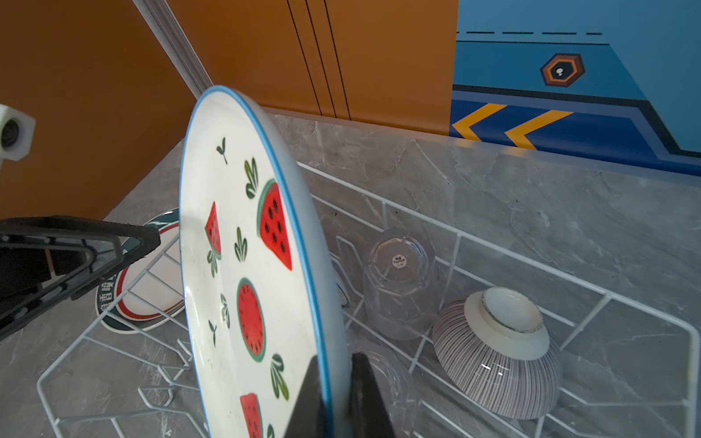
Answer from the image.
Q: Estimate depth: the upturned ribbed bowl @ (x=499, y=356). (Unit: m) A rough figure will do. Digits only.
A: 0.26
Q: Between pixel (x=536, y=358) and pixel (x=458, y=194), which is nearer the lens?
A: pixel (x=536, y=358)
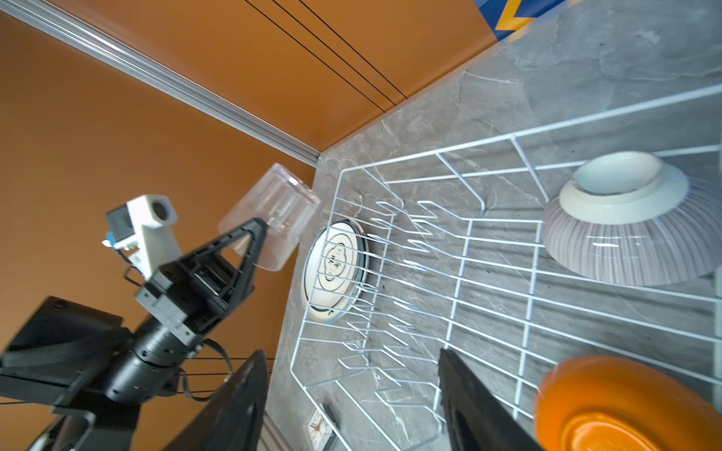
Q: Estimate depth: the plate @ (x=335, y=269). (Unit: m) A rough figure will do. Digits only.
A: 0.53
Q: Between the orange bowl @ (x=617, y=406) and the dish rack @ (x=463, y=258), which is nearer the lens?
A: orange bowl
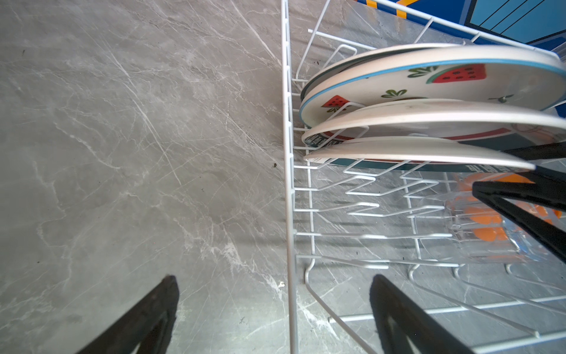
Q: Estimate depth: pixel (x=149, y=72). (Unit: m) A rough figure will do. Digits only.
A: 0.26
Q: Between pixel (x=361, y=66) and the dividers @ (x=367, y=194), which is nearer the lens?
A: pixel (x=361, y=66)
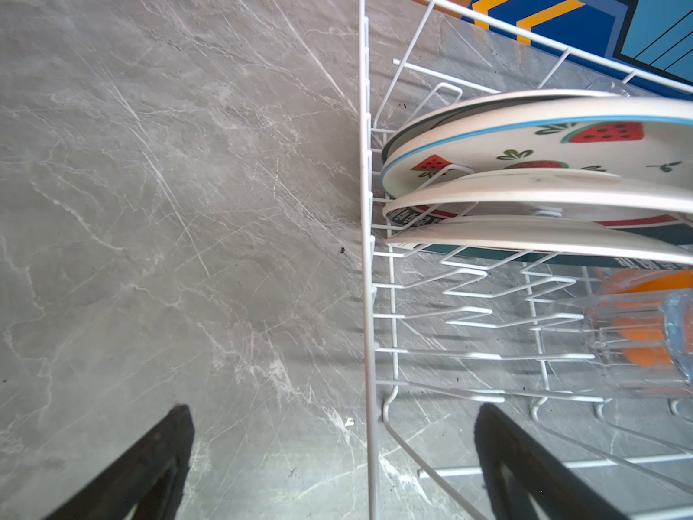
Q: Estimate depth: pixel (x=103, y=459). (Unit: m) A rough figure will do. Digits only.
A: 0.18
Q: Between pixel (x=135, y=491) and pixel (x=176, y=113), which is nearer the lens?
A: pixel (x=135, y=491)
